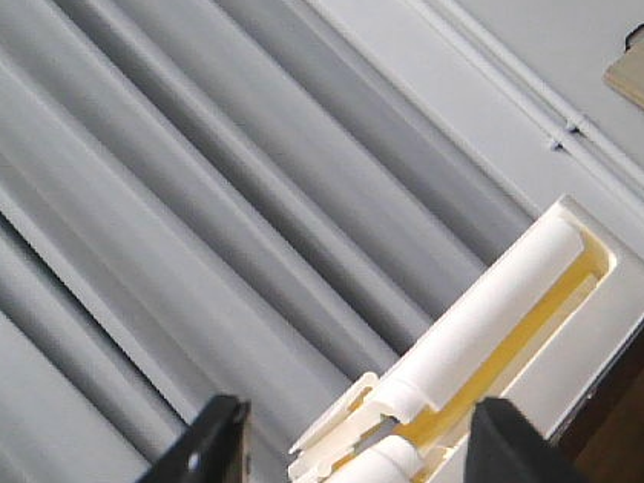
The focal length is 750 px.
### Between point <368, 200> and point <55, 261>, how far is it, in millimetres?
My estimate is 401 millimetres.

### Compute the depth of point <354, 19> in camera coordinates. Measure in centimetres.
Roughly 115.4 centimetres.

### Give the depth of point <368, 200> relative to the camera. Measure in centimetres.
Maybe 102.5 centimetres.

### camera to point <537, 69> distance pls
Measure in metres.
Its depth is about 1.156 metres.

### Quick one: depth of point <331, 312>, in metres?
Maybe 0.901 metres.

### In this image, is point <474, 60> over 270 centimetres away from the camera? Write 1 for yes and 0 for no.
0

